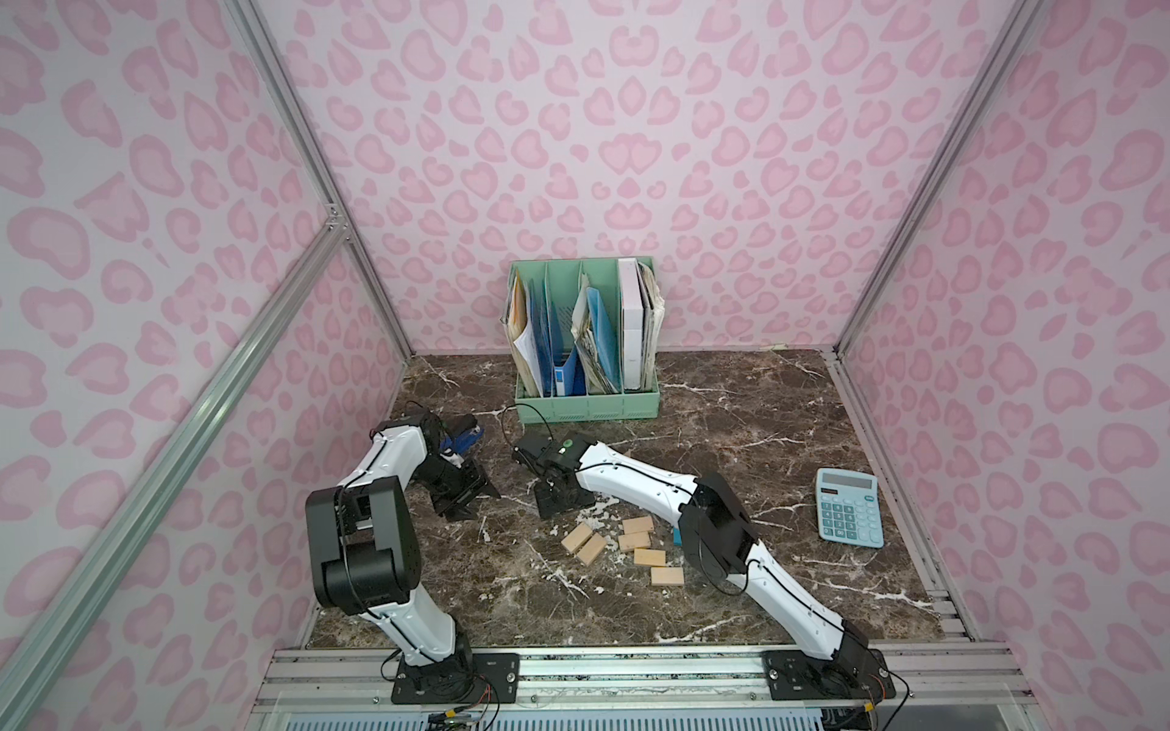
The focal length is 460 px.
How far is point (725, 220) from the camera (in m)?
0.996
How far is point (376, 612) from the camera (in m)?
0.510
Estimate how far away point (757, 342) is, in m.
1.264
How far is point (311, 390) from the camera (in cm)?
89.5
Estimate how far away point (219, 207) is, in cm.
68.3
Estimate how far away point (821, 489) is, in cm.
94.5
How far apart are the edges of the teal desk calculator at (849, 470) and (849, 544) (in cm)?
15.1
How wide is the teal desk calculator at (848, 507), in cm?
12.8
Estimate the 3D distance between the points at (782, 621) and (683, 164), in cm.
82.8
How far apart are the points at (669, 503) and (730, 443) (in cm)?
49.2
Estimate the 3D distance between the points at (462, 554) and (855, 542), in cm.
76.8
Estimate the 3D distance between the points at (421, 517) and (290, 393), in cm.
34.1
